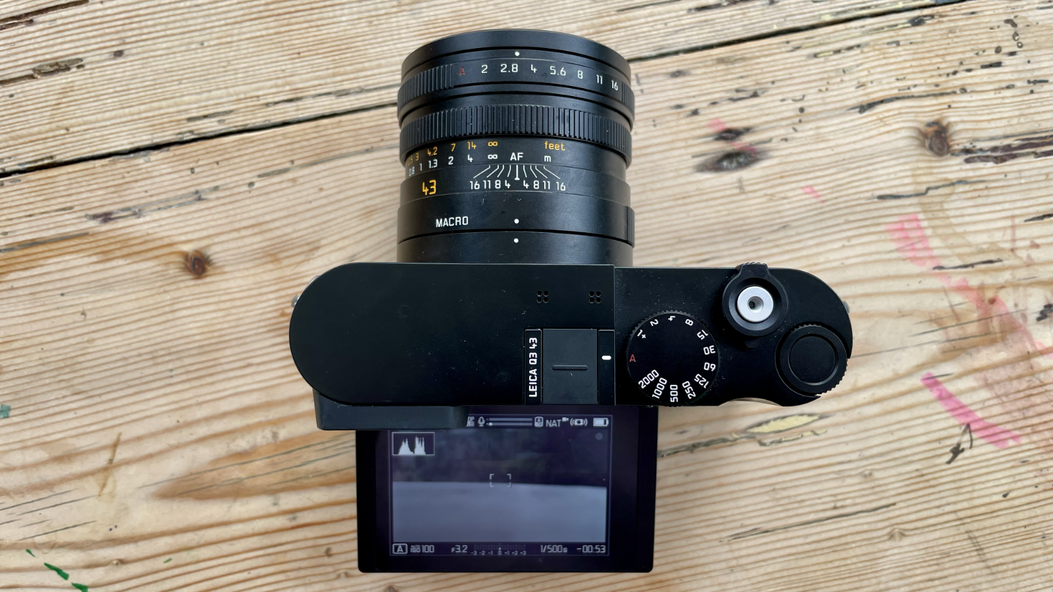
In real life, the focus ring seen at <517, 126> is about 5.4cm long.
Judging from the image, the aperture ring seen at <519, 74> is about 5.4cm long.
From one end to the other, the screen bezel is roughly 8.7cm.
